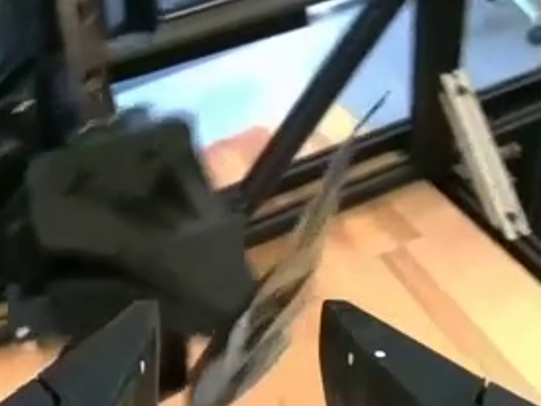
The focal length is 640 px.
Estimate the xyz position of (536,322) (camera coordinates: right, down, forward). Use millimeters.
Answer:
(200, 91, 513)

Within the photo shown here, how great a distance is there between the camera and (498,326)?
0.512m

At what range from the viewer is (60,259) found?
0.656ft

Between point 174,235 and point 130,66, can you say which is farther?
point 130,66

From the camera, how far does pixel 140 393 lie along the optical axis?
6.9 centimetres

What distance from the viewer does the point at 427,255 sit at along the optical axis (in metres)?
0.574

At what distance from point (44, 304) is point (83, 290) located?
1.9 cm

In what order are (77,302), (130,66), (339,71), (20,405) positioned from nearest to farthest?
(20,405), (77,302), (339,71), (130,66)

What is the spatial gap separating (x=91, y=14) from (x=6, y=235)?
0.254 ft

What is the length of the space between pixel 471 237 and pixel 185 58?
43.2cm

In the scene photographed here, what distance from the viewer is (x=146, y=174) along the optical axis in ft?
0.663

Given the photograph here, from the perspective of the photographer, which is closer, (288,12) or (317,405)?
(317,405)

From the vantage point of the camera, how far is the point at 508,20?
248.2 centimetres

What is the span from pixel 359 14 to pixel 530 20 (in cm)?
214.8

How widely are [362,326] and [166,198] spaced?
0.121m

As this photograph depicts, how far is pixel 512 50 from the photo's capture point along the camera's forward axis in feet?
7.633

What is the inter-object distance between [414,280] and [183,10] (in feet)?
1.553

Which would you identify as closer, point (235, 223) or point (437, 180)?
point (235, 223)

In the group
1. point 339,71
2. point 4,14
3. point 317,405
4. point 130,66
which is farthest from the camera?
point 130,66

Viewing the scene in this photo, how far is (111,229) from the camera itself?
18.9 cm

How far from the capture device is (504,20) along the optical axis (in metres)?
2.484

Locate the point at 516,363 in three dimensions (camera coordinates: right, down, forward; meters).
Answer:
(0.176, 0.117, 0.486)

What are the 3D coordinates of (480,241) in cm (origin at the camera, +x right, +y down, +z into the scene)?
(17.9, 3.4, 58.0)
